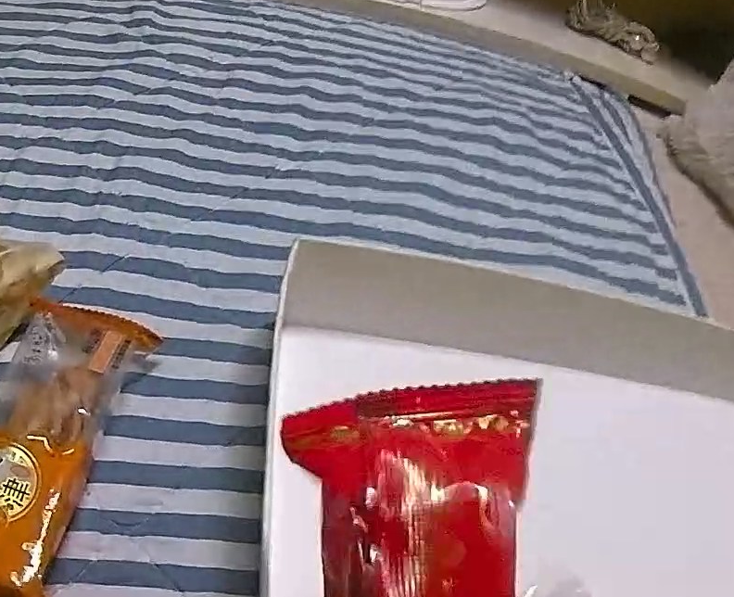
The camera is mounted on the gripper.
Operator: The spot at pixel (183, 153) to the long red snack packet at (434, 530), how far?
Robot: approximately 30.7 centimeters
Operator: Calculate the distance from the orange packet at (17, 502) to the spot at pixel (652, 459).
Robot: approximately 29.1 centimeters
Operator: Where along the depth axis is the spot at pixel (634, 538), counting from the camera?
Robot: approximately 28.7 centimeters
